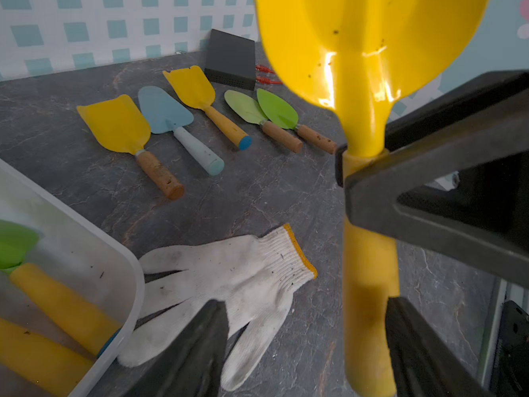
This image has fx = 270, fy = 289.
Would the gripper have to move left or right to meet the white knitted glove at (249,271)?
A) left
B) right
A)
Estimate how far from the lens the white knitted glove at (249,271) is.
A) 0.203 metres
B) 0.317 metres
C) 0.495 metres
B)
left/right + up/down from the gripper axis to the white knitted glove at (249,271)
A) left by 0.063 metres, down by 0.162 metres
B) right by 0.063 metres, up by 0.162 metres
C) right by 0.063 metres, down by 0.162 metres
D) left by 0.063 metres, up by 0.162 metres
A)
